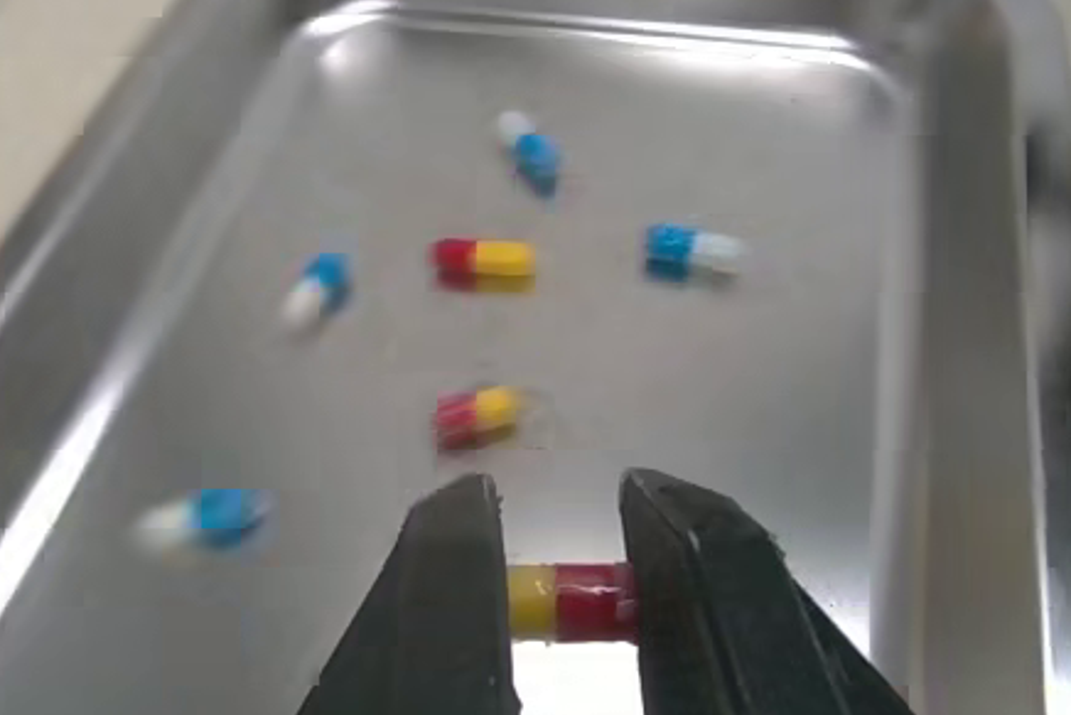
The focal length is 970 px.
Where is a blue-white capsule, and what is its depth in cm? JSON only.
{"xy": [681, 251], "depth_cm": 20.8}
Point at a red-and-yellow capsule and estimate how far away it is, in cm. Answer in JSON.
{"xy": [571, 600], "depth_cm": 9.6}
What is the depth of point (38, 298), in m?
0.199
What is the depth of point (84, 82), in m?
0.264
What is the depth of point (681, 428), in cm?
18.5
